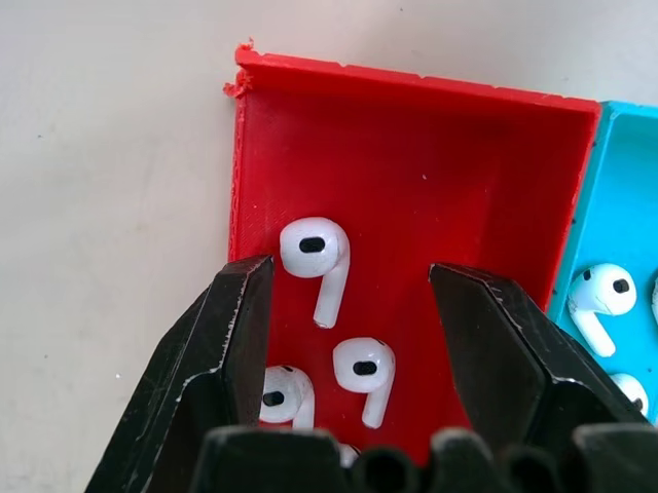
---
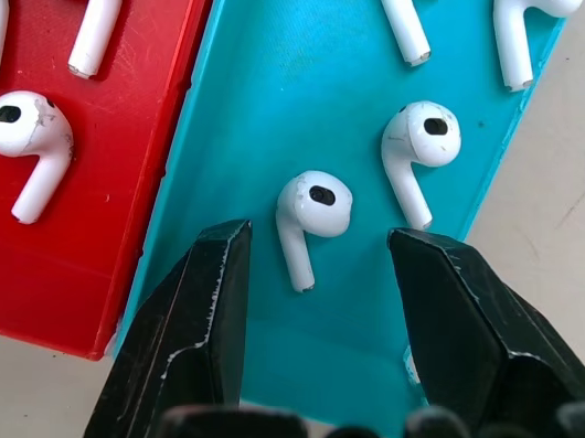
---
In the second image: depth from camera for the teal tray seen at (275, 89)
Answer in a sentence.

The teal tray seen at (275, 89) has a depth from the camera of 10.2 centimeters.

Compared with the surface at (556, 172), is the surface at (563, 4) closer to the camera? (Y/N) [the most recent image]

Y

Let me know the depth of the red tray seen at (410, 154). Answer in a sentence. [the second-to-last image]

The depth of the red tray seen at (410, 154) is 10.5 centimeters.

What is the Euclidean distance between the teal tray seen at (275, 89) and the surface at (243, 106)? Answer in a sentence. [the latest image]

The direct distance between the teal tray seen at (275, 89) and the surface at (243, 106) works out to 0.8 centimeters.

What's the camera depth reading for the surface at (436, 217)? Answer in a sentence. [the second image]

The surface at (436, 217) appears at a camera distance of 10.9 centimeters.

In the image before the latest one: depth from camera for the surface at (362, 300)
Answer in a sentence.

The distance from the camera to the surface at (362, 300) is 11.1 centimeters.

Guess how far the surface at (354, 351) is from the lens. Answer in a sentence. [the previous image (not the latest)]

The camera is separated from the surface at (354, 351) by 11.1 centimeters.

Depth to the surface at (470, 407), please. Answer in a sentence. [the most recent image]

Along the camera's viewing axis, the surface at (470, 407) is 6.8 centimeters out.

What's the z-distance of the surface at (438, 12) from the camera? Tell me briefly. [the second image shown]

The depth at the surface at (438, 12) is 9.7 centimeters.

